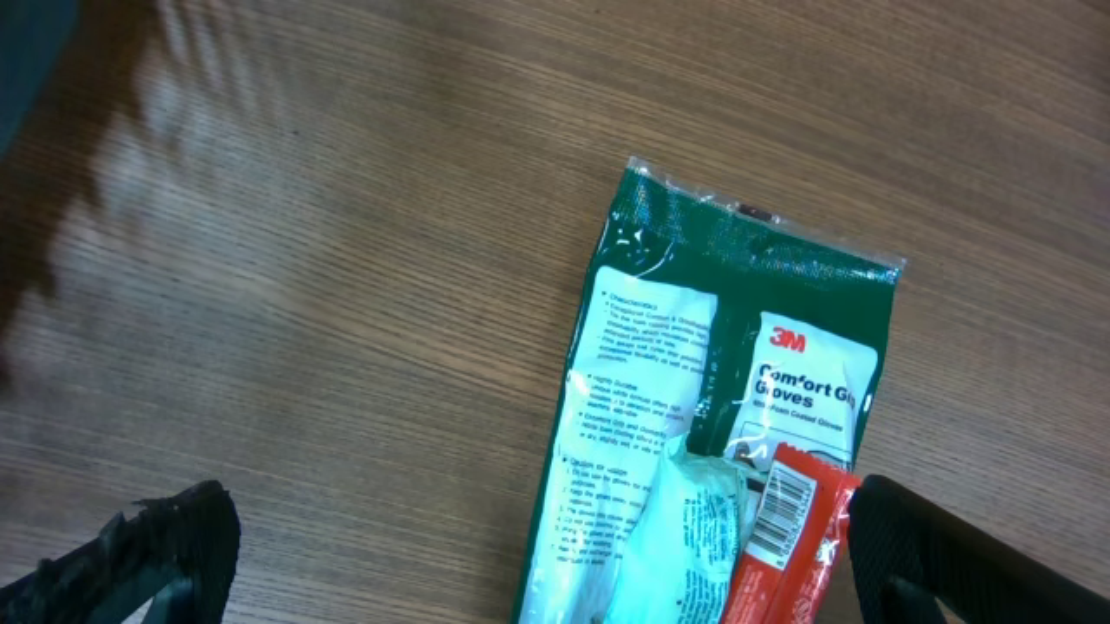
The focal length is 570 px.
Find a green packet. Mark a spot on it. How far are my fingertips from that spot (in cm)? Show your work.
Where the fingertips would meet: at (552, 511), depth ≈ 9.5 cm
Green packet: at (725, 354), depth ≈ 22.9 cm
Ahead = object depth - fingertip depth = 22.9 - 9.5 = 13.4 cm
Right of the fingertips ≈ 6.9 cm
Down from the fingertips ≈ -1.7 cm
Straight-line distance = √(ahead² + right² + down²) = √(13.4² + 6.9² + (-1.7)²) = 15.2 cm
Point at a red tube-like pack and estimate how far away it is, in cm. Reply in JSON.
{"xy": [800, 536], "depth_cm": 18.7}
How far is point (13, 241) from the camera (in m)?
0.206
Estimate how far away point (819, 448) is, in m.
0.232
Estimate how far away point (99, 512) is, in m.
0.201
